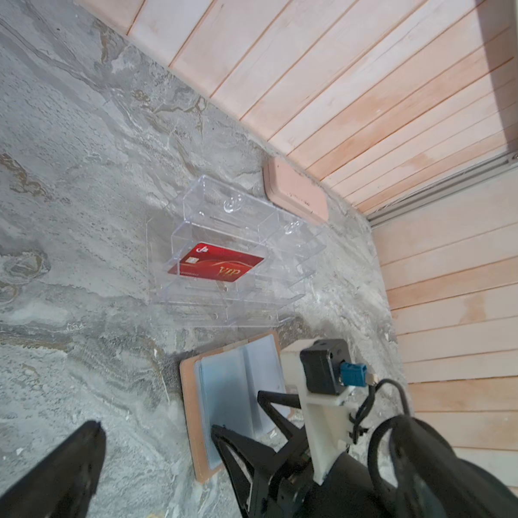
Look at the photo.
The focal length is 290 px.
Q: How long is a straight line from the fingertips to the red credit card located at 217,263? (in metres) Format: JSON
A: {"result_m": 0.194}
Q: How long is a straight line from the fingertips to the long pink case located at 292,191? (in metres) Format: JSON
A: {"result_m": 0.427}
